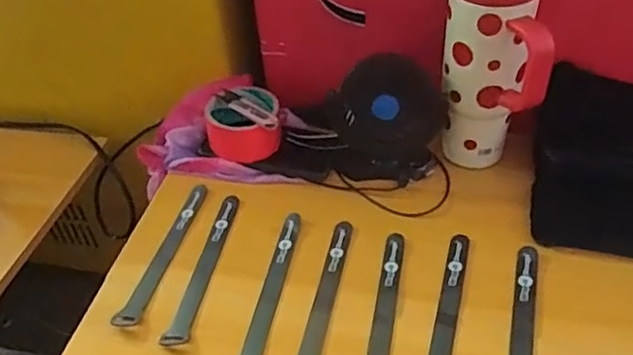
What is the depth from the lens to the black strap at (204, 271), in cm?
60.2
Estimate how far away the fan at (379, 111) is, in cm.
65.8
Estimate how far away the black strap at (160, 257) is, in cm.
61.8
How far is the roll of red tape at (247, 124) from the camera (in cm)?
71.2
